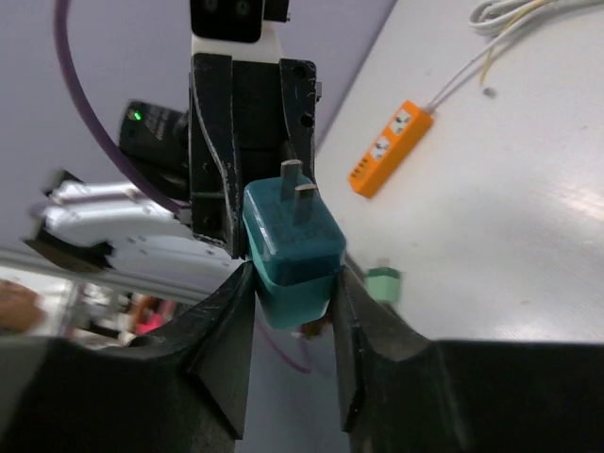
(1) Please report the distance between the lens and the spot at (269, 429).
Solution: About 25.3 inches
(2) Relative to the camera, is the spot at (433, 276) nearer than the spot at (246, 176)?
Solution: No
(3) closest to cam between the spot at (558, 428) and the spot at (364, 75)?
Solution: The spot at (558, 428)
(4) Estimate the true distance between the spot at (246, 176) and the spot at (343, 84).
Solution: About 25.1 inches
(5) The spot at (433, 276) and the spot at (439, 350): distance?
Solution: About 17.6 inches
(6) the depth at the spot at (343, 84)?
Solution: About 30.7 inches
